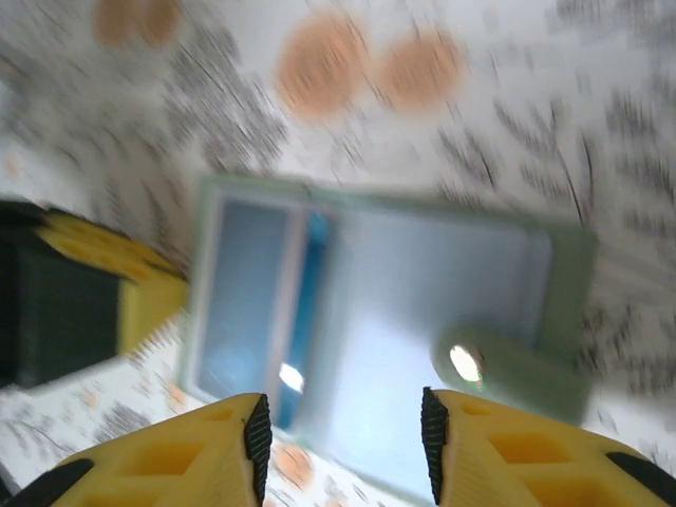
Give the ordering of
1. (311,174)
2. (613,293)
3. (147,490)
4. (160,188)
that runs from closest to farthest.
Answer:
(147,490), (613,293), (311,174), (160,188)

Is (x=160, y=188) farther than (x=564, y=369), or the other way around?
(x=160, y=188)

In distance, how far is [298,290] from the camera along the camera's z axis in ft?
0.518

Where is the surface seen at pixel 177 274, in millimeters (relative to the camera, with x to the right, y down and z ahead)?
(-77, 10, 194)

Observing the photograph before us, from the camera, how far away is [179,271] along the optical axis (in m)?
0.198

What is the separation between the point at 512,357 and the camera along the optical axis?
123 mm

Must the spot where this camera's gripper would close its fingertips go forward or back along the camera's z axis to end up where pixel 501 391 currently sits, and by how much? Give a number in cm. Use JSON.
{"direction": "forward", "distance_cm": 2.9}

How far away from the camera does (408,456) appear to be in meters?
0.147

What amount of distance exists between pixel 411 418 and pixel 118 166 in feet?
0.656

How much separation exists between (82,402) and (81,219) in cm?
12.8

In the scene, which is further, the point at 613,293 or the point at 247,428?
the point at 613,293

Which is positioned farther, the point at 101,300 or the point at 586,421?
the point at 101,300

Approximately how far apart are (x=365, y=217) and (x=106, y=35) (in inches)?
7.75

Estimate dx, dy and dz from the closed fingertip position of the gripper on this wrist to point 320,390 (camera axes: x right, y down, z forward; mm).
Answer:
(-9, 16, 60)

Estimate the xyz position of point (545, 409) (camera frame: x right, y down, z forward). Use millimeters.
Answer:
(58, 44, 116)

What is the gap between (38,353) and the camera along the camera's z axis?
0.152 metres

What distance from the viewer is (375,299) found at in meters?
0.147

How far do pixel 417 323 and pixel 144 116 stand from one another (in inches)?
7.01

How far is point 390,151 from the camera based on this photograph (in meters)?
0.150

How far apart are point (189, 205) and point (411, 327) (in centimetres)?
12.3

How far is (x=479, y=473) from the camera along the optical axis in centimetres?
6.1

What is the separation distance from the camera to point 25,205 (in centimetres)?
17.1

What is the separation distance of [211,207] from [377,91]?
0.279 feet

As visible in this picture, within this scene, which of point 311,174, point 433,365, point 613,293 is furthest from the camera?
point 311,174

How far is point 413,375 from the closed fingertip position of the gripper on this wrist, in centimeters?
5.8

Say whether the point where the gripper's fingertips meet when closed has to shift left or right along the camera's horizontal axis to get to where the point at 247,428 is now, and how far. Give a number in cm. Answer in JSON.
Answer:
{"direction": "left", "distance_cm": 1.8}

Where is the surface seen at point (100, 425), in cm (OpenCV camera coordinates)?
(-14.2, 10.1, 24.0)
